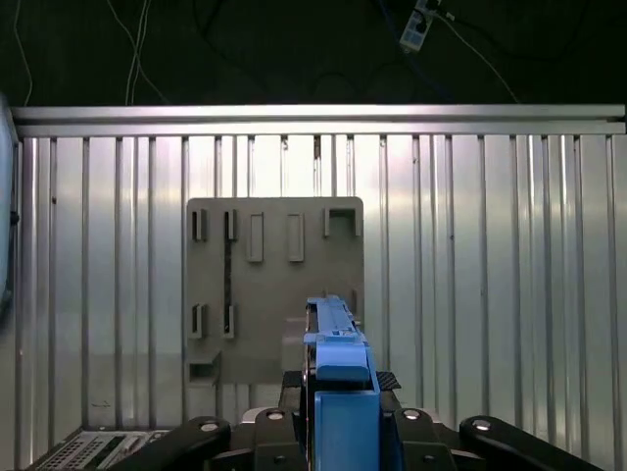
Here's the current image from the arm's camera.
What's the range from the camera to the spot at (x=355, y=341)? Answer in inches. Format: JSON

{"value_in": 5.6}

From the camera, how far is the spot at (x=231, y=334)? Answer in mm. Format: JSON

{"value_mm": 431}

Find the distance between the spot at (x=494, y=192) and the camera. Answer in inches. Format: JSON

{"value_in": 18.6}

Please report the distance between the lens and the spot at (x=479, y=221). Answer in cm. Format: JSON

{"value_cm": 47.4}

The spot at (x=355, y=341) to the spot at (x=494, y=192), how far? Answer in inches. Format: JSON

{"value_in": 15.8}

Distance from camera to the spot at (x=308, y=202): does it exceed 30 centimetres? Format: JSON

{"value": true}

